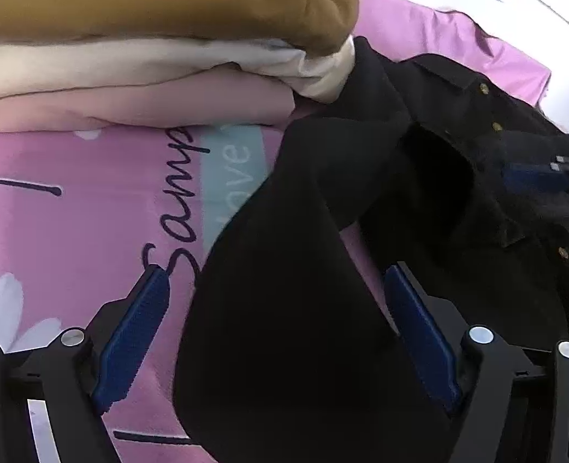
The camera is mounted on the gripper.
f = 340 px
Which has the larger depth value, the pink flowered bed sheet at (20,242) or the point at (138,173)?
The point at (138,173)
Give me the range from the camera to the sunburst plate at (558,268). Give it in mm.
Not found
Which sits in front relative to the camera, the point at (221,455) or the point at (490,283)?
The point at (221,455)
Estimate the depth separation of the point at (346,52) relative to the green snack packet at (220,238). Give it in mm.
Not in view
